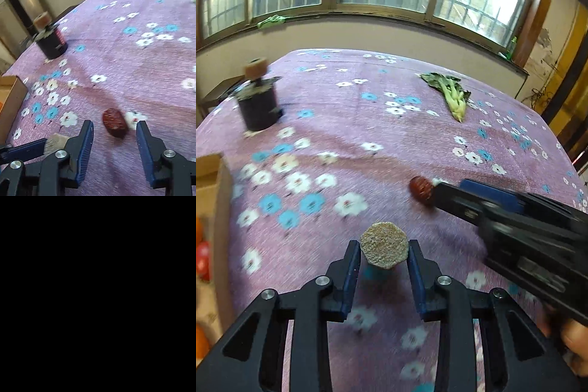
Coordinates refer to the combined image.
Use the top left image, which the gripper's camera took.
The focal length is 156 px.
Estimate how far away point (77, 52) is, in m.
0.288
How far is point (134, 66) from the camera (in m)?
0.216
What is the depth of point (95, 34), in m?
0.314
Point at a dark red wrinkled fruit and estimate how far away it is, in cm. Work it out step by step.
Position in the image: (114, 122)
Opposite edges: (105, 128), (124, 119)
Size in the image = √((124 - 105)² + (128 - 119)²) = 21 px
True size ≈ 2.2 cm
Distance = focal length × true size / size in the image = 156 × 2.2 / 21 = 16.3 cm
